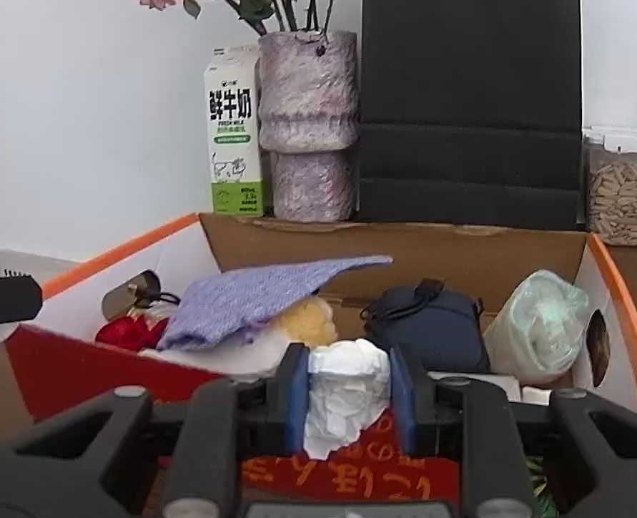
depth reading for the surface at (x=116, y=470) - 6.9 cm
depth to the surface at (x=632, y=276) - 45.0 cm
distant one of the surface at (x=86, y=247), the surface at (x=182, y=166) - The surface at (x=86, y=247)
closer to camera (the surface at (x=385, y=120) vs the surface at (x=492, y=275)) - The surface at (x=492, y=275)
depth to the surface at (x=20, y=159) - 103.0 cm
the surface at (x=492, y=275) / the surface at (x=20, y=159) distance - 104.7 cm
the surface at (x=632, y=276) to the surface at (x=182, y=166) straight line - 68.7 cm
